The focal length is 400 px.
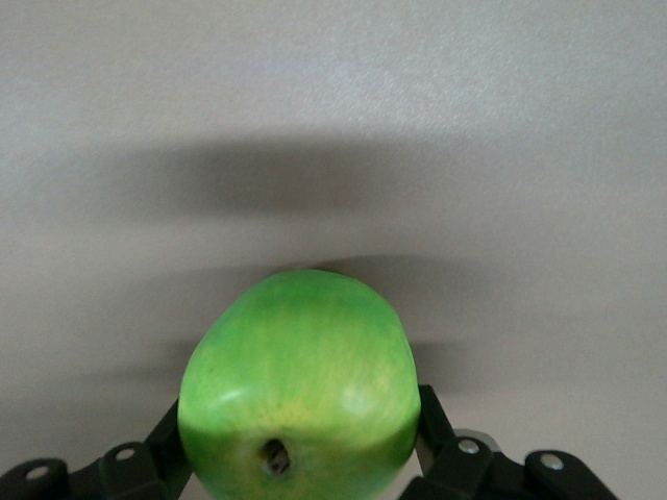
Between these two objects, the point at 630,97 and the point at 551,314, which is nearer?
the point at 630,97

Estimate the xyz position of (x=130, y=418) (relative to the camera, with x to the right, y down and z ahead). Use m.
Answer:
(-0.100, 0.082, 0.196)

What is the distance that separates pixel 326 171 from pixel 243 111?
0.04m

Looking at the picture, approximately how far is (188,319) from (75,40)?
118 mm

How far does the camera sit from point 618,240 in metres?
0.16

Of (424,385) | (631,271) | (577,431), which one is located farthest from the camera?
(577,431)

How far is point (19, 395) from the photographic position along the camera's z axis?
194mm

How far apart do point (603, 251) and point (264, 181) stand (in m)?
0.14

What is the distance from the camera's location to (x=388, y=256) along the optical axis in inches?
6.65

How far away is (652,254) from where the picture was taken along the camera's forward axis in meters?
0.17

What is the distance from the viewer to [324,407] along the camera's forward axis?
106 millimetres

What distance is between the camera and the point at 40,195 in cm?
16.6

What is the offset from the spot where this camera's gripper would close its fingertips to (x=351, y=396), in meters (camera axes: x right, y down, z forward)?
(0.015, -0.021, -0.055)

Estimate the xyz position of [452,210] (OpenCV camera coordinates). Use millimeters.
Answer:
(47, -16, 163)

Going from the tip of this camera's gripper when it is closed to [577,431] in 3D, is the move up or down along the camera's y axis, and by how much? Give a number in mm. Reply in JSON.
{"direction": "down", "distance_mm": 26}

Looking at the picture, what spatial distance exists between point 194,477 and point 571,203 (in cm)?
21.9

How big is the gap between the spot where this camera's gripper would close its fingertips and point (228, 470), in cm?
5.6

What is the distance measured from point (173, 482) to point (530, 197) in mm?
160

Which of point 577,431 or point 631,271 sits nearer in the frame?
point 631,271

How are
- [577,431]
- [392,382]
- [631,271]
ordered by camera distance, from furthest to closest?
[577,431] → [631,271] → [392,382]

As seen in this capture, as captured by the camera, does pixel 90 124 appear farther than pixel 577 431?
No

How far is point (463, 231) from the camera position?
16.5cm

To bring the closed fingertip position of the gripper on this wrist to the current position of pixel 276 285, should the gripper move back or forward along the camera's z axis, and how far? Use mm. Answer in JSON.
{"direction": "back", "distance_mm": 27}

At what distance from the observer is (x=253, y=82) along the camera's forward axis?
0.15 m

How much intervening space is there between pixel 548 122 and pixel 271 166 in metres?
0.11

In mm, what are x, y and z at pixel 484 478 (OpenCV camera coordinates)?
(36, 55, 97)

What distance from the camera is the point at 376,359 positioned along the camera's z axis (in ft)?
0.38
